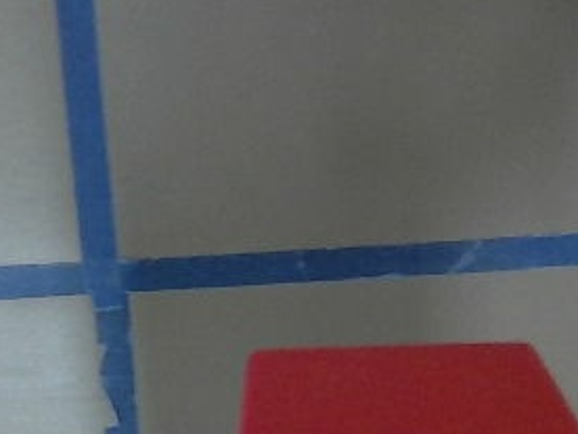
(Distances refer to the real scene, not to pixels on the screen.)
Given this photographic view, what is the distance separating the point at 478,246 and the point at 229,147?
0.077 m

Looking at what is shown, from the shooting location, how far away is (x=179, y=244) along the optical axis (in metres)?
0.277

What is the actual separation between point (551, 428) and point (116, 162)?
16.6cm

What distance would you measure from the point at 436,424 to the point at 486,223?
147 millimetres

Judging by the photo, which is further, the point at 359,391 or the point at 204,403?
the point at 204,403

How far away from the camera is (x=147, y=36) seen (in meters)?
0.263

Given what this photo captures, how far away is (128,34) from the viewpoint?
26.3cm

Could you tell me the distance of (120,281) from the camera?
279 mm

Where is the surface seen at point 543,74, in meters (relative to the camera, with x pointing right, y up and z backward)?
(0.070, 0.039, -0.268)

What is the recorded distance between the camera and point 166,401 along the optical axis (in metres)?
0.288

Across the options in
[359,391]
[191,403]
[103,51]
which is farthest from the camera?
[191,403]

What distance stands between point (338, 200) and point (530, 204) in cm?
5.6

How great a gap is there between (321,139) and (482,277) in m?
0.063

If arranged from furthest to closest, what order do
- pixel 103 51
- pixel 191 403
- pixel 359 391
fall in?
pixel 191 403 > pixel 103 51 > pixel 359 391

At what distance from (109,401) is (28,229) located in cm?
5.6

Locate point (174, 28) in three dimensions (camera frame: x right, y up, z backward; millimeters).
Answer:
(-30, 50, -263)

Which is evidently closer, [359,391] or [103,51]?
[359,391]

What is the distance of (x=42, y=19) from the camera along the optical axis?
261 mm

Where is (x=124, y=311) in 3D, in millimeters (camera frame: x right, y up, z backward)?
(-47, -27, -281)

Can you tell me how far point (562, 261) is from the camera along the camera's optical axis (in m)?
0.281

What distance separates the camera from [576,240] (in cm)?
27.9

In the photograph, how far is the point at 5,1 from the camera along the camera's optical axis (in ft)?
0.854
